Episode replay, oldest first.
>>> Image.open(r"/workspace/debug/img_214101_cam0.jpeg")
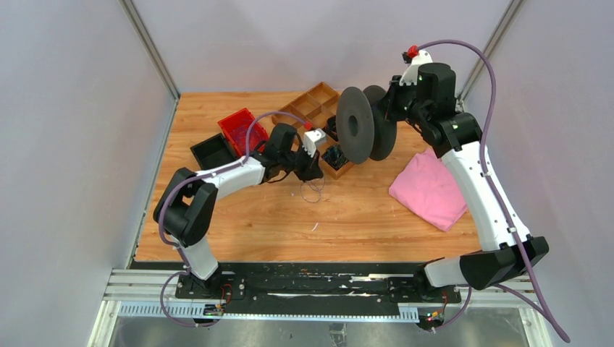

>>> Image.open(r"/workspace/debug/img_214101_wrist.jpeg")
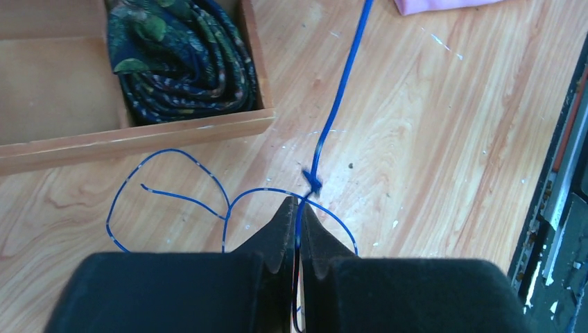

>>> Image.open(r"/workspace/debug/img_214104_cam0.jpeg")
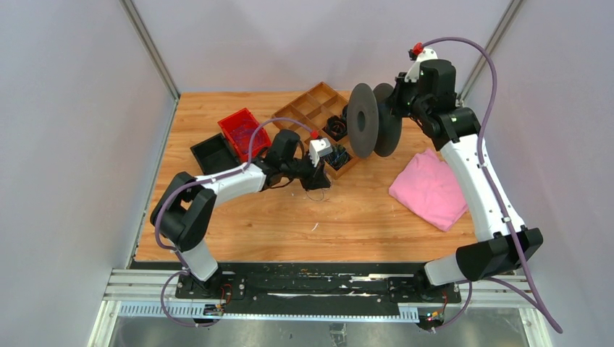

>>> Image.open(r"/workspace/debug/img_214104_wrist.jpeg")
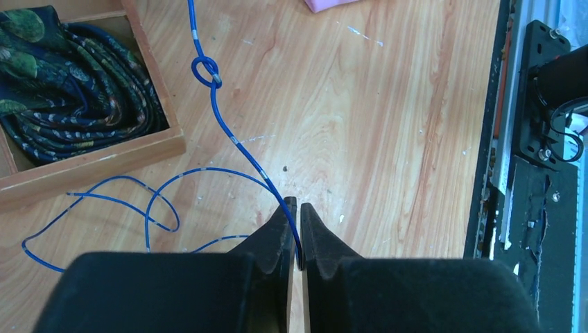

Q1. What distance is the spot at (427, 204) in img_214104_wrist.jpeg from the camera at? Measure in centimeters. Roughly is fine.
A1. 30 centimetres

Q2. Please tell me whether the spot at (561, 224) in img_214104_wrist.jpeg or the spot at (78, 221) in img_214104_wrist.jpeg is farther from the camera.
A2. The spot at (561, 224) in img_214104_wrist.jpeg

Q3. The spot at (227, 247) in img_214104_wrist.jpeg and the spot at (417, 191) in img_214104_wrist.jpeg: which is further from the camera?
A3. The spot at (417, 191) in img_214104_wrist.jpeg

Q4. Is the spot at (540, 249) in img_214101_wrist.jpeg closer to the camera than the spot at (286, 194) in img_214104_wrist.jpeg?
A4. Nope

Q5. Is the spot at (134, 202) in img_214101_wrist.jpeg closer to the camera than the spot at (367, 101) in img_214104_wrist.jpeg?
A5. Yep

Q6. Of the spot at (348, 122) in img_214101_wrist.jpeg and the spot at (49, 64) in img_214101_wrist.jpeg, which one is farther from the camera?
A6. The spot at (348, 122) in img_214101_wrist.jpeg

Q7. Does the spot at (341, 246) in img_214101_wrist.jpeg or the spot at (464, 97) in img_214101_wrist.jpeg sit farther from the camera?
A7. The spot at (464, 97) in img_214101_wrist.jpeg

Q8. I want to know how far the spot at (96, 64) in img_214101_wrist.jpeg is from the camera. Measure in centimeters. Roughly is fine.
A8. 21 centimetres

